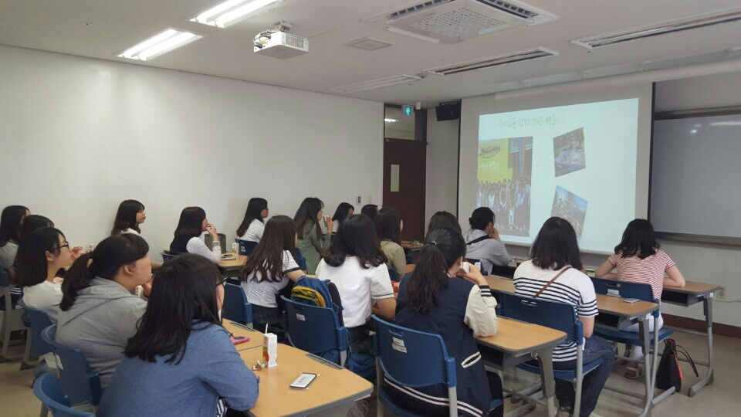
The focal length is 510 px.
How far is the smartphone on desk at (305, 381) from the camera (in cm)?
200.6
